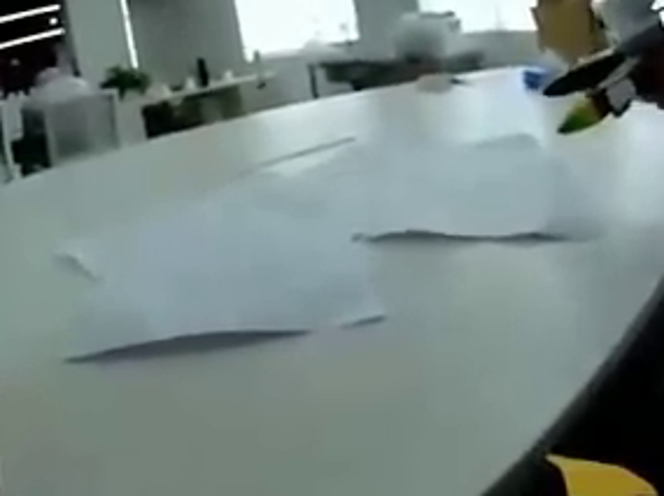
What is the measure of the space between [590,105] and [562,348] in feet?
1.018

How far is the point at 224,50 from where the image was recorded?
510.2cm

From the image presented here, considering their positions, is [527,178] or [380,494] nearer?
[380,494]

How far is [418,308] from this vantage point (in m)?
0.310

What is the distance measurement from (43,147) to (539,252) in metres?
2.652

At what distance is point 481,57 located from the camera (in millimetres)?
2786

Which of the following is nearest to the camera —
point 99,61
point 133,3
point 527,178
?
point 527,178

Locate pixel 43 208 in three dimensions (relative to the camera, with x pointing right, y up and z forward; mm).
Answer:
(-447, 61, 669)

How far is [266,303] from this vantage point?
333mm

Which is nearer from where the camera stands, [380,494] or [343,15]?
[380,494]

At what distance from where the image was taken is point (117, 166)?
886mm

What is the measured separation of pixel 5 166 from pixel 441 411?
7.642 ft

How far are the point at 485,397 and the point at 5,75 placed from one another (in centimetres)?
625.5

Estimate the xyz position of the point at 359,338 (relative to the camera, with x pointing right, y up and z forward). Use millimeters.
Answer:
(17, -53, 287)

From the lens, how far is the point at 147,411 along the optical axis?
0.237m

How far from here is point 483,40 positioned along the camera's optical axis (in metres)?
2.731

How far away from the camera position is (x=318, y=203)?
0.520 meters

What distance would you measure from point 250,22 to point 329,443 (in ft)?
16.491

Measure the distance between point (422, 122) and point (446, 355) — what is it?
0.713 m

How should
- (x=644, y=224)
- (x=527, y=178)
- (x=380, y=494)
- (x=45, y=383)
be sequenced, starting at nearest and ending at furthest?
(x=380, y=494), (x=45, y=383), (x=644, y=224), (x=527, y=178)

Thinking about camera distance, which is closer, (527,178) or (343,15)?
(527,178)

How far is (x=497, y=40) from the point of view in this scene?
2664mm

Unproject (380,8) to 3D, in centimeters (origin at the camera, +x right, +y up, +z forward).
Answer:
(39.9, 171.0, 323.0)
